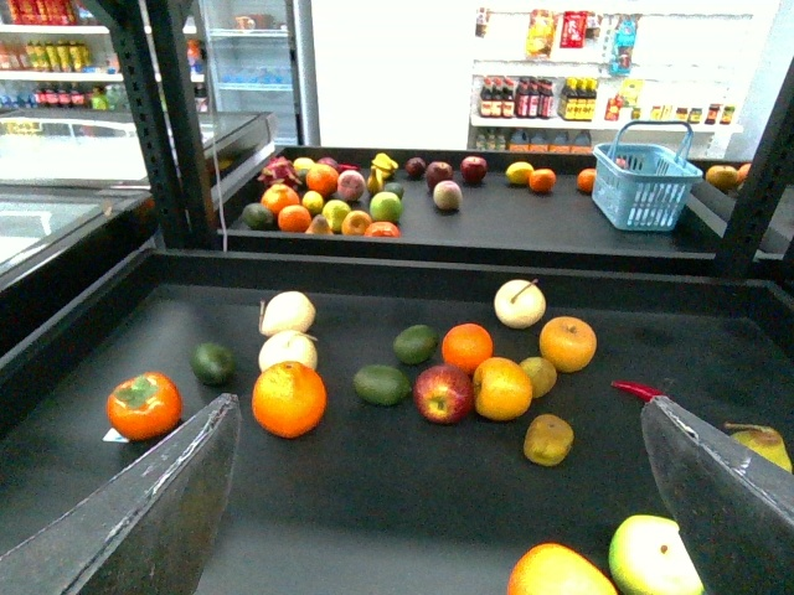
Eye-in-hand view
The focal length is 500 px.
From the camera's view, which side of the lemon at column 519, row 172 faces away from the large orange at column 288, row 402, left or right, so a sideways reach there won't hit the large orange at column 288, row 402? right
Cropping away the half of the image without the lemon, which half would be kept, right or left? right
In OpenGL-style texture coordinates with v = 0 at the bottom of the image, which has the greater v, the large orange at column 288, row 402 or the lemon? the lemon
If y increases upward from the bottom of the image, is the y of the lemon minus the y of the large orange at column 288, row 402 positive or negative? positive
